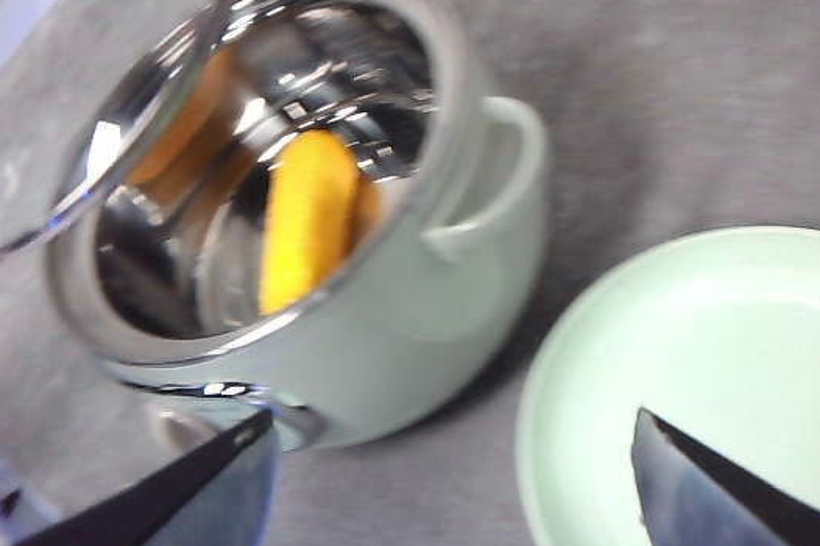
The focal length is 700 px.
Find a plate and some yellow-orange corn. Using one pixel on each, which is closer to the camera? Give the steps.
Plate: at (756, 418), depth ≈ 31.0 cm
Yellow-orange corn: at (307, 216), depth ≈ 37.0 cm
Depths: 31.0 < 37.0
Closer to the camera: plate
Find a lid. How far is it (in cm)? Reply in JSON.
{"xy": [94, 122], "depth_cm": 40.4}
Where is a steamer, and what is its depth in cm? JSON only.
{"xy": [398, 309], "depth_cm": 29.5}
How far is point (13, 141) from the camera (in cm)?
70.9
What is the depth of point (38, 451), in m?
0.505
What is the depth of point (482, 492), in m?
0.354
